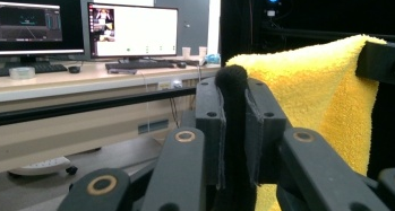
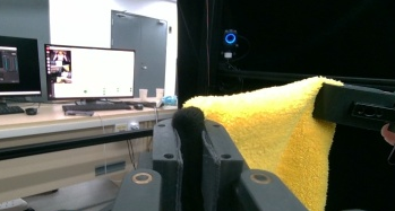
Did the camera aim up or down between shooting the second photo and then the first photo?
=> Down
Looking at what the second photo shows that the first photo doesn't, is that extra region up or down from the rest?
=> Up
